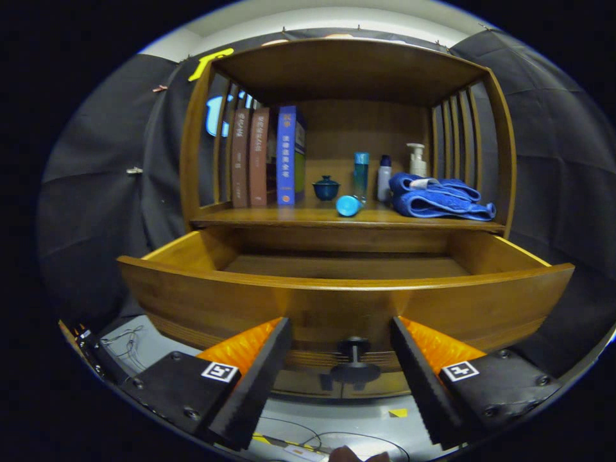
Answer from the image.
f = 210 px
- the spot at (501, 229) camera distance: 23 cm
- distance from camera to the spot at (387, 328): 13 cm
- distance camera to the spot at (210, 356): 8 cm
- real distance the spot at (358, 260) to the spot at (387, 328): 26 cm
